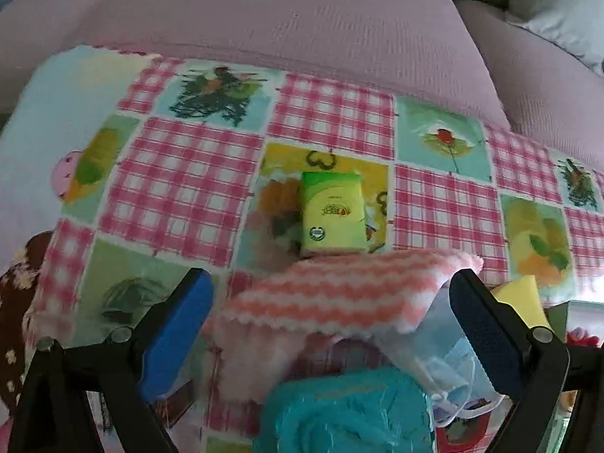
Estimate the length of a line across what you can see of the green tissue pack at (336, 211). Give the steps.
Actual size: about 4.8 cm
Edge pixels: (301, 214), (364, 210)
Size in the image = sqrt((364 - 301)^2 + (214 - 210)^2) = 63 px
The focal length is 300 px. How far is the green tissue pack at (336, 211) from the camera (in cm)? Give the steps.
Depth = focal length * actual size / size in the image = 300 * 4.8 / 63 = 22.9 cm
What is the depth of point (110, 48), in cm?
30.0
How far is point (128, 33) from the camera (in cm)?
33.1
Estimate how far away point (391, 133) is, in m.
0.301
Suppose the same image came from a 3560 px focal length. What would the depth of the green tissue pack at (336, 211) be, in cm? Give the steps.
Depth = focal length * actual size / size in the image = 3560 * 4.8 / 63 = 271.2 cm
